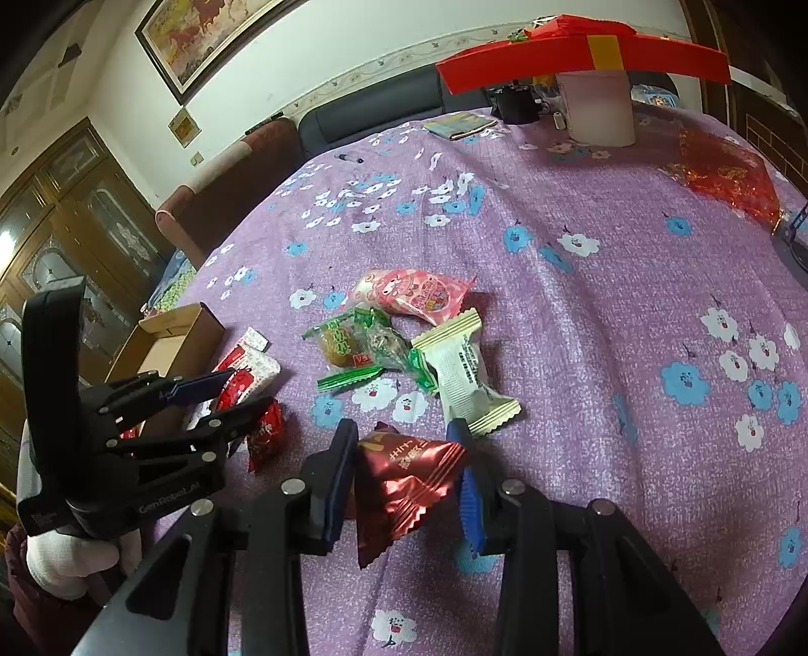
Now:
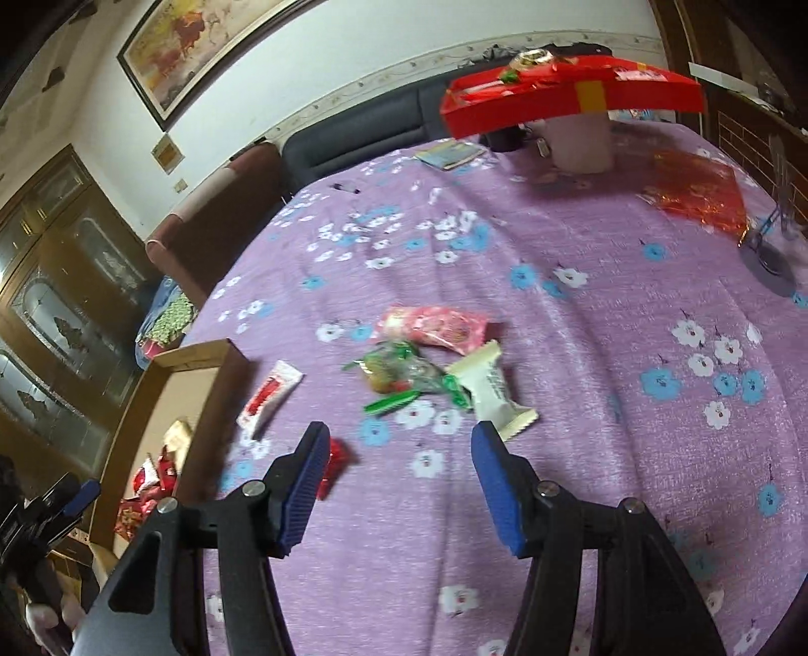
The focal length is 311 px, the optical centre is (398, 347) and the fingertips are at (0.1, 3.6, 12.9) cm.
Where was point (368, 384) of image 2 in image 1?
[326, 356]
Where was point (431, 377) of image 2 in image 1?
[394, 350]
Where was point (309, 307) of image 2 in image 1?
[288, 273]
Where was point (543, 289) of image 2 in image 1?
[538, 253]
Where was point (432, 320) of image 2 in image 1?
[404, 283]
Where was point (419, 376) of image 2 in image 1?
[381, 348]
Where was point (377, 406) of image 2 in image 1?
[332, 382]
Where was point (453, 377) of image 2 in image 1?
[418, 352]
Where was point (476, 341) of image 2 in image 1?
[454, 310]
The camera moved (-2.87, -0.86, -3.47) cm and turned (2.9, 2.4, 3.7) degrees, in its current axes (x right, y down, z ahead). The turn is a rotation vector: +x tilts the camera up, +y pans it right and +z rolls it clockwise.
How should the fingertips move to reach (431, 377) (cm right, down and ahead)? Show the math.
In image 1: (394, 350)
Lens distortion: small
Corrected for the turn = (394, 350) rotated by (-2.9, -2.4, -3.7) degrees = (382, 366)
Disparity in x = 382 - 431 = -49 px
Pixels from centre = 382 - 398 = -16 px
Depth = (focal length × move right - pixels from centre × move ahead) / disparity = (311 × (-2.87) - (-16) × (-3.47)) / (-49) = (-892.57 - 55.52) / (-49) = -948.09 / (-49) = 19.3 cm
Right of the camera = (x - centre x) × depth / focal length = (431 - 398) × 19.3 / 311 = 2.0 cm
Down from the camera = (y - centre y) × depth / focal length = (377 - 347) × 19.3 / 311 = 1.9 cm
Offset = (right, down, depth) - fingertips = (2.0, 1.9, 19.3) - (0.1, 3.6, 12.9) = (1.9, -1.7, 6.4) cm
Between the fingers? no
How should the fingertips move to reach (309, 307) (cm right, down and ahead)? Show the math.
In image 1: (288, 273)
Lens distortion: too large to triangulate
Estimated depth ≈ 31.8 cm
Right of the camera ≈ -9.4 cm
Down from the camera ≈ -4.3 cm
Offset = (right, down, depth) - fingertips = (-9.4, -4.3, 31.8) - (0.1, 3.6, 12.9) = (-9.5, -7.9, 18.9) cm
Between the fingers? no
